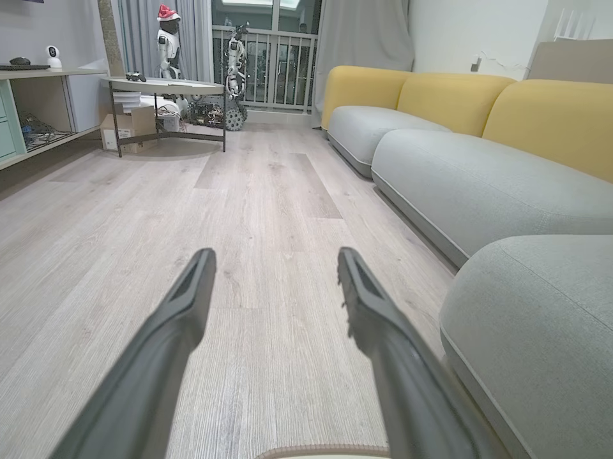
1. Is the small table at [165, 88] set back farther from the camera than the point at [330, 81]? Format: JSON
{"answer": false}
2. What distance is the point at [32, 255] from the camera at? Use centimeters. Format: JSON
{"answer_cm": 95.5}
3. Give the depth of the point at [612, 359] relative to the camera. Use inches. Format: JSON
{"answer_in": 15.7}
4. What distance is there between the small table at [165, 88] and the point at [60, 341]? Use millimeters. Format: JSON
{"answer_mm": 1732}
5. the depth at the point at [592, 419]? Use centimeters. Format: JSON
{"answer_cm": 40.1}
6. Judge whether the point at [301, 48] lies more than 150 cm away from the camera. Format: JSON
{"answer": true}
